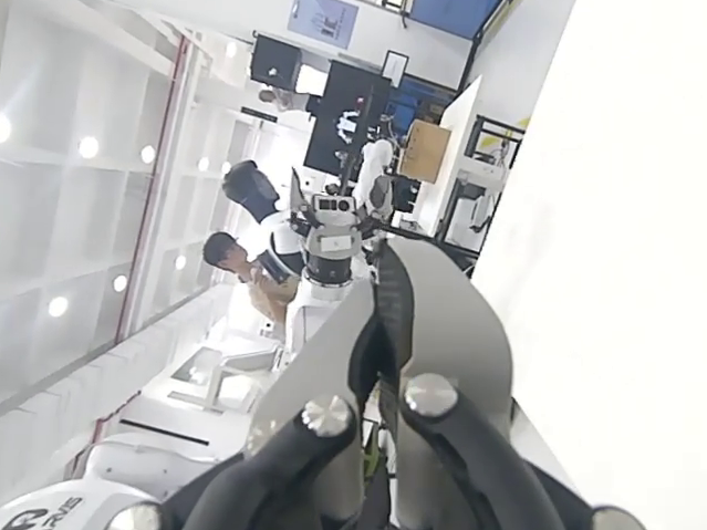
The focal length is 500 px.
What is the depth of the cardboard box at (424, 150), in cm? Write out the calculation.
Real span ~ 23.8 cm
Endpoints: (416, 178), (432, 124)
Apparent span = sqrt((432 - 416)**2 + (178 - 124)**2) = 56 px
Distance = focal length * real span / apparent span = 500 * 23.8 / 56 = 212.5 cm
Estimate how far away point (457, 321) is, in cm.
10.1
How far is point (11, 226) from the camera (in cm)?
339.6
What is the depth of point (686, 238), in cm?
36.7
